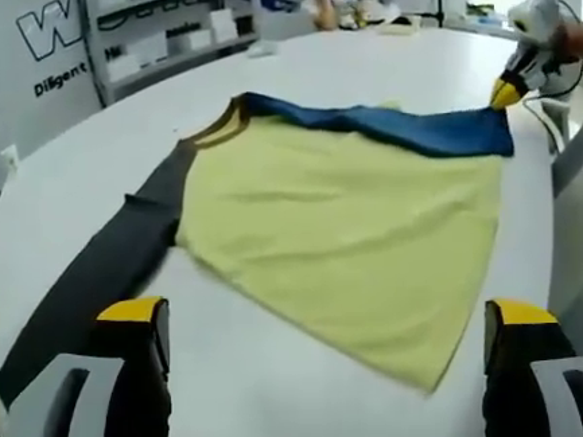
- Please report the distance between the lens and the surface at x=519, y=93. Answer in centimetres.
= 27.0
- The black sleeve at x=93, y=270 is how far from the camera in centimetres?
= 24.7
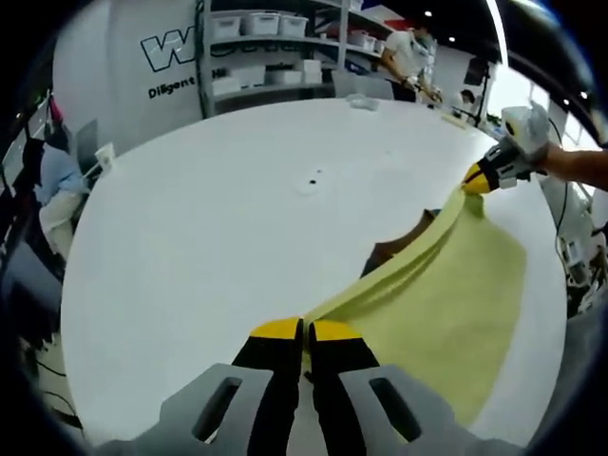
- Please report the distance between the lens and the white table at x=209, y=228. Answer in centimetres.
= 22.8
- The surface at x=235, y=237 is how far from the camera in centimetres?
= 22.0
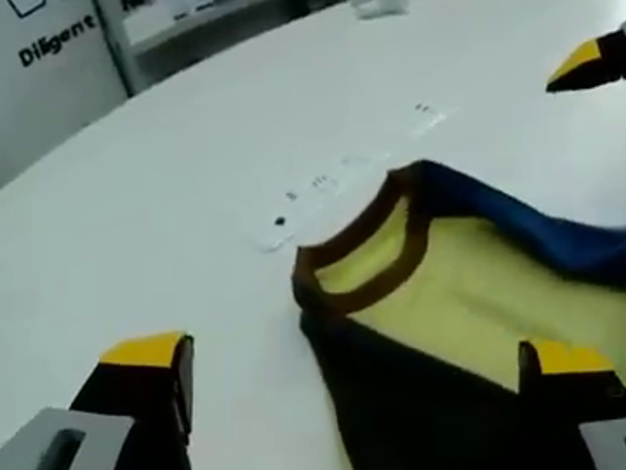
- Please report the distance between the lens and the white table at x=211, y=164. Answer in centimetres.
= 42.6
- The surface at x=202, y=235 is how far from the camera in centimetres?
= 34.2
